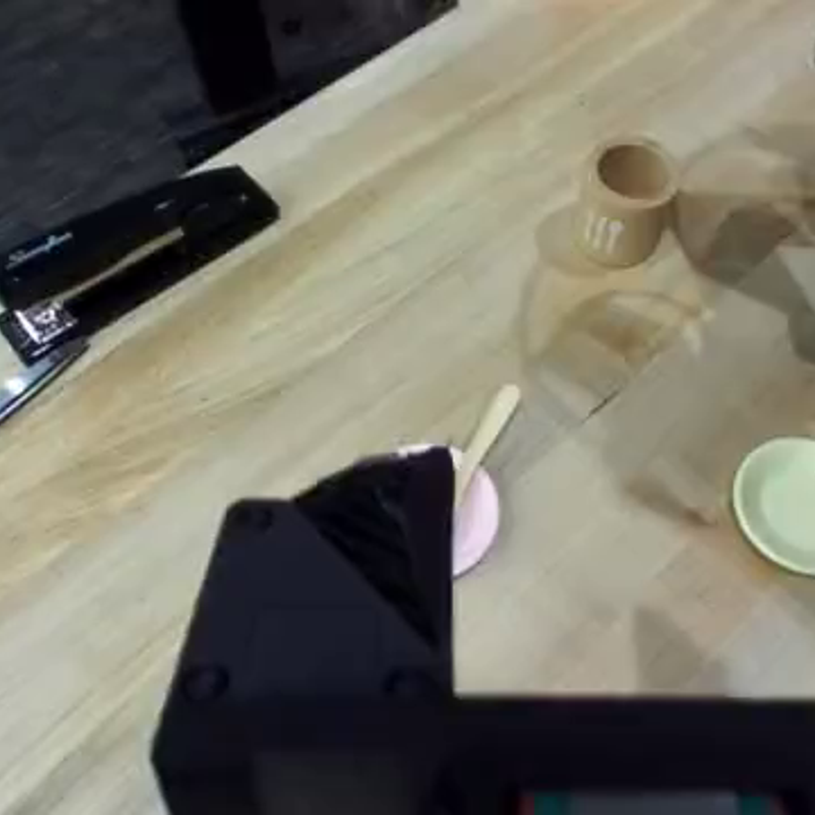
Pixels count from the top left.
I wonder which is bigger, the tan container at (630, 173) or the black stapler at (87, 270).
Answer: The black stapler.
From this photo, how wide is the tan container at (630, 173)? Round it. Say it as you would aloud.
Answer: Two inches.
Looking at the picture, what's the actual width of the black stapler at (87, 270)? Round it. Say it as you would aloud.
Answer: Two inches.
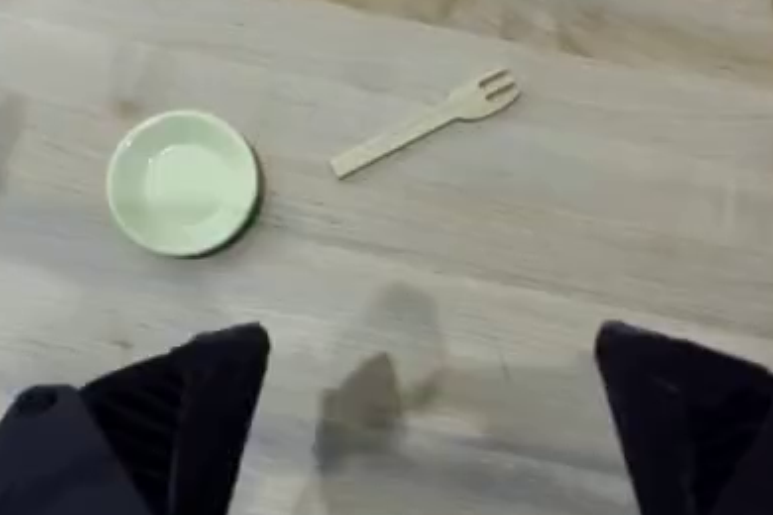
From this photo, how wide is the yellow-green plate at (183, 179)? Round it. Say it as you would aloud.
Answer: Three inches.
